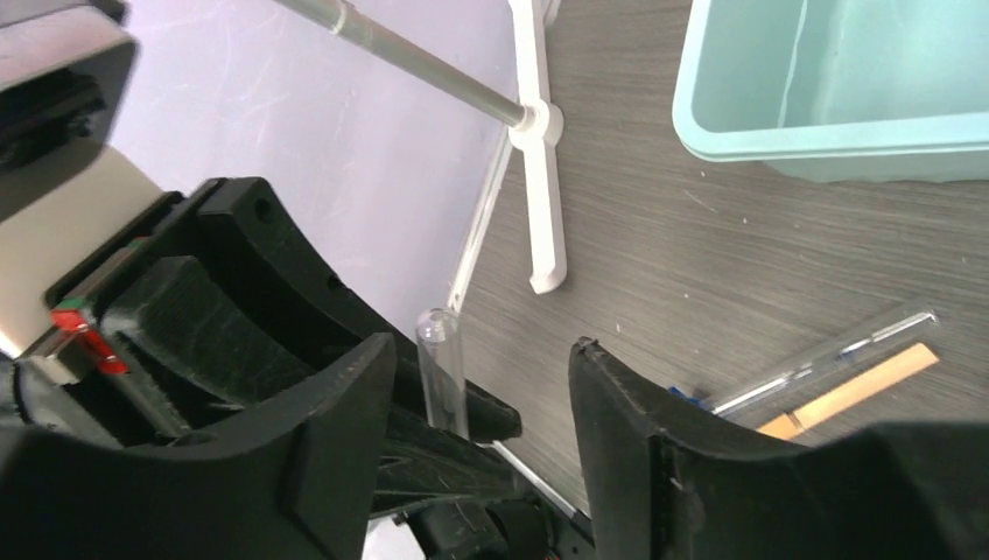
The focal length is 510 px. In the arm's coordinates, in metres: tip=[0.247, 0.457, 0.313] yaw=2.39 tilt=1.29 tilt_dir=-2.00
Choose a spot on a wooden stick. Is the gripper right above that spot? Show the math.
Wooden stick: at (914, 358)
Going straight down, the gripper lands at: (478, 347)
Gap right in the picture ≈ 0.063 m
Gap up in the picture ≈ 0.015 m (measured in the arm's xy plane; from this camera angle, the point appears below the landing spot)
Picture right, in the arm's axes = (cos(yaw), sin(yaw)) = (cos(2.39), sin(2.39)) = (-0.731, 0.683)
Picture up, in the arm's axes = (-sin(yaw), cos(yaw)) = (-0.683, -0.731)
Move = gap right · picture right + gap up · picture up = 0.063 · (-0.731, 0.683) + 0.015 · (-0.683, -0.731) = (-0.056, 0.032) m
Target = tip + move = (0.247, 0.457) + (-0.056, 0.032) = (0.191, 0.489) m
Length of the move = √((-0.056)² + 0.032²) = 0.064 m
Lined up (within 0.02 m)? 0.064 ≥ 0.02, so no
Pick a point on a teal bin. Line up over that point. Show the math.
Teal bin: at (833, 88)
Going straight down, the gripper lands at: (478, 347)
Gap right in the picture ≈ 0.052 m
Gap up in the picture ≈ 0.205 m
Picture right, in the arm's axes = (cos(yaw), sin(yaw)) = (cos(2.39), sin(2.39)) = (-0.731, 0.683)
Picture up, in the arm's axes = (-sin(yaw), cos(yaw)) = (-0.683, -0.731)
Move = gap right · picture right + gap up · picture up = 0.052 · (-0.731, 0.683) + 0.205 · (-0.683, -0.731) = (-0.178, -0.114) m
Target = tip + move = (0.247, 0.457) + (-0.178, -0.114) = (0.069, 0.343) m
Length of the move = √((-0.178)² + (-0.114)²) = 0.211 m
Already lined up (within 0.02 m)? 0.211 ≥ 0.02, so no
